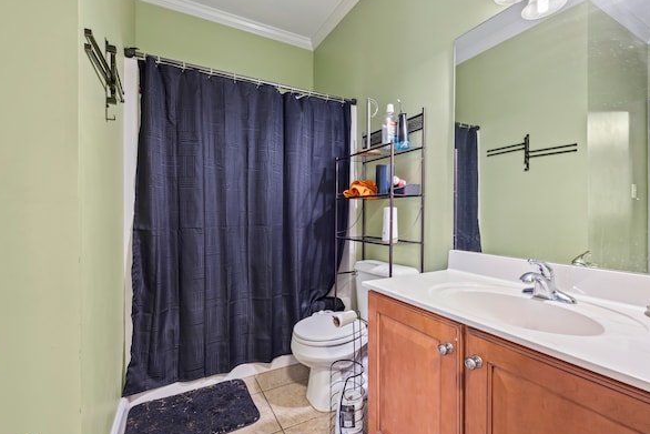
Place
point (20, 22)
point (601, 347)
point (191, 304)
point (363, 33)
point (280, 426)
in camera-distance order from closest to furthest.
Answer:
point (601, 347)
point (20, 22)
point (280, 426)
point (191, 304)
point (363, 33)

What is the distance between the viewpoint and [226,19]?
236 centimetres

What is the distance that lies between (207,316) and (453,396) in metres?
1.44

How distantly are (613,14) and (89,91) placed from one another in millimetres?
1759

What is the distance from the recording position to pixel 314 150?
208 cm

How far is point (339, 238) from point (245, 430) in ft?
4.01

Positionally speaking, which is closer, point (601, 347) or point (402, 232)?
point (601, 347)

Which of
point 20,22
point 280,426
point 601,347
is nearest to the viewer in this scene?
point 601,347

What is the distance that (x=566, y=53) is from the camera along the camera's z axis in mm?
1048

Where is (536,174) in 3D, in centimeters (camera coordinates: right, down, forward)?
(85, -17, 113)

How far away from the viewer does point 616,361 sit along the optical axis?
550 mm

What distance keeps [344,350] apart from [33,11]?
174cm

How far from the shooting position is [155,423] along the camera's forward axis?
4.72 feet

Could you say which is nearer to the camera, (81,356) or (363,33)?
(81,356)

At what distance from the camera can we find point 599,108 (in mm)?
961

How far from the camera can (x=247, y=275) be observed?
1867 millimetres

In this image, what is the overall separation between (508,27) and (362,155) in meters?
1.01

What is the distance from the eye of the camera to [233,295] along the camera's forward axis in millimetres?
1816

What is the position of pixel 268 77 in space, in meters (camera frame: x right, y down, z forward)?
(-0.50, -1.25, 2.56)

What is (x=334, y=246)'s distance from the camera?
2.12m

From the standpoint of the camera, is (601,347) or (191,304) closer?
(601,347)

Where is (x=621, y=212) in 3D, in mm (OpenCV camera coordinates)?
(973, -13, 916)

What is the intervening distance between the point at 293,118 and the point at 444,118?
1005mm
